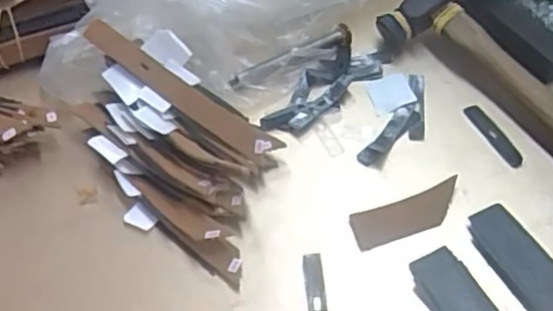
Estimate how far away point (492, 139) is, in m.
0.39
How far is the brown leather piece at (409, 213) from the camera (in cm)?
35.0
